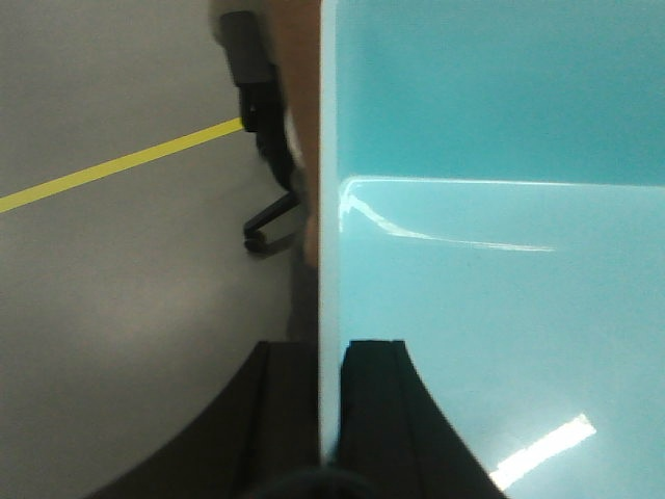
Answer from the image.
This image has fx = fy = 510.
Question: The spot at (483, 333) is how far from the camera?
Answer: 0.210 meters or so.

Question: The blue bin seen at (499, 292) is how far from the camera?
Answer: 0.215 meters or so.

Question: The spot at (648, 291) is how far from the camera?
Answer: 0.213 meters or so.

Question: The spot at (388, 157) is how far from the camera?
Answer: 0.235 meters or so.

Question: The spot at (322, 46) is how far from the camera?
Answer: 0.149 meters or so.

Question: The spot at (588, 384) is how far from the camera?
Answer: 0.203 meters or so.

